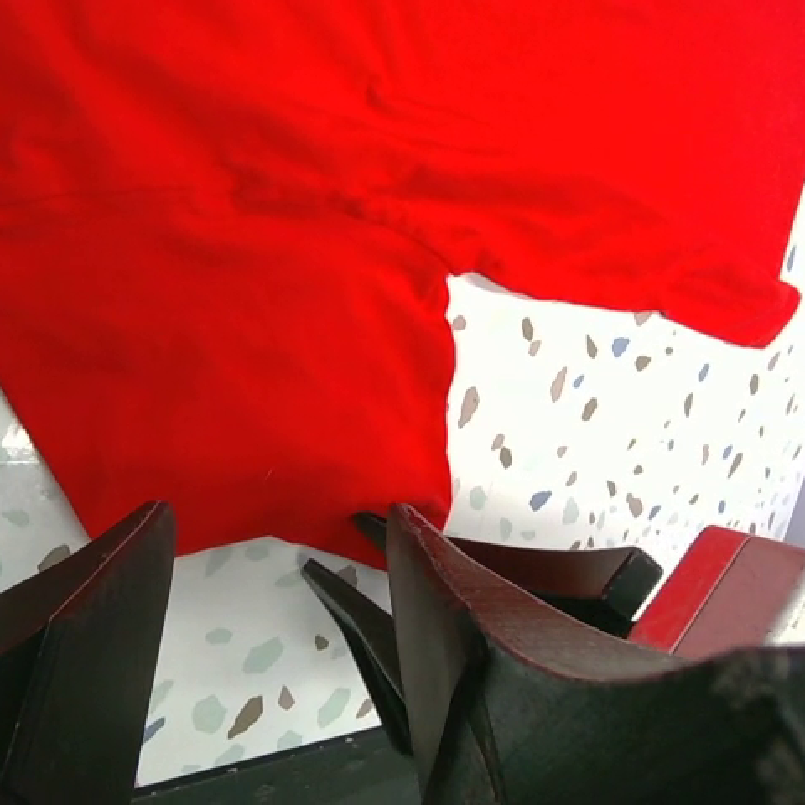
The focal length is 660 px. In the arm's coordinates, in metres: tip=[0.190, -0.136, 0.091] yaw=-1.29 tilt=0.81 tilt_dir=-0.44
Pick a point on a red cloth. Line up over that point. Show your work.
Red cloth: at (193, 217)
Going straight down, the gripper lands at: (141, 426)
Error right in the image: about 0.019 m
Error up in the image: about 0.066 m
Image right, in the arm's axes = (cos(yaw), sin(yaw)) = (cos(-1.29), sin(-1.29)) = (0.277, -0.961)
Image up, in the arm's axes = (-sin(yaw), cos(yaw)) = (0.961, 0.277)
Move = error right * image right + error up * image up = 0.019 * (0.277, -0.961) + 0.066 * (0.961, 0.277) = (0.069, 0.000) m
New position = tip + move = (0.190, -0.136) + (0.069, 0.000) = (0.259, -0.136) m
Distance to move = sqrt(0.069^2 + 0.000^2) = 0.069 m
Lined up before moving (within 0.02 m)? 0.069 >= 0.02, so no
